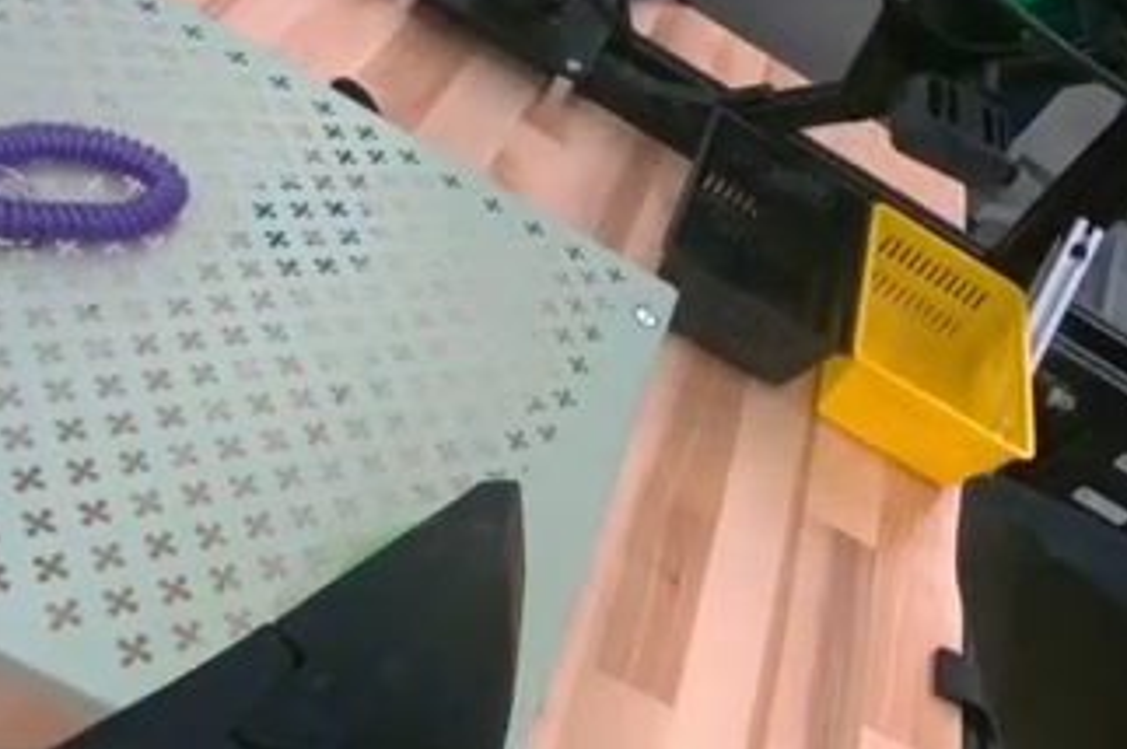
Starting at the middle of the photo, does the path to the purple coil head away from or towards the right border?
Away from.

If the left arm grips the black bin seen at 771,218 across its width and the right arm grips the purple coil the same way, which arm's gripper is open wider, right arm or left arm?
Left arm.

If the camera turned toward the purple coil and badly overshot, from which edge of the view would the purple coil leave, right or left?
Right.

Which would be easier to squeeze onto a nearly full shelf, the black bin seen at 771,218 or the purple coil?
The purple coil.

